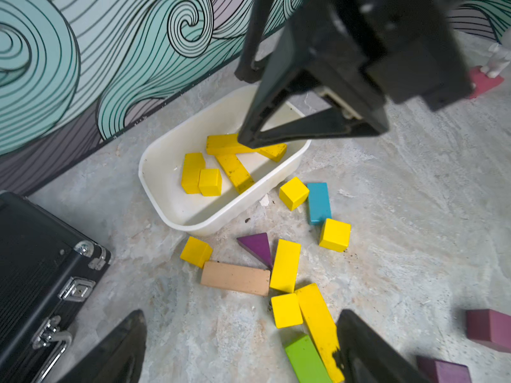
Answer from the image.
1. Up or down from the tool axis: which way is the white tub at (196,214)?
Down
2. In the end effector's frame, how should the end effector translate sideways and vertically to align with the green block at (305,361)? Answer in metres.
0.066 m right and 0.153 m down
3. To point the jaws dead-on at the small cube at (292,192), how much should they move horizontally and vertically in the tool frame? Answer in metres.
0.074 m right and 0.047 m down
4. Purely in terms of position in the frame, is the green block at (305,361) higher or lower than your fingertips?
Lower
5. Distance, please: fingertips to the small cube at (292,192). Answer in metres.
Roughly 0.230 m
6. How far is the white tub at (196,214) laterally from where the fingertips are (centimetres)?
6.9 cm left
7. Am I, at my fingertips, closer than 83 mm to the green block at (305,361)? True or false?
False
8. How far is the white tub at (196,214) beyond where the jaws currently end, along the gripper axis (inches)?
Roughly 8.9 in
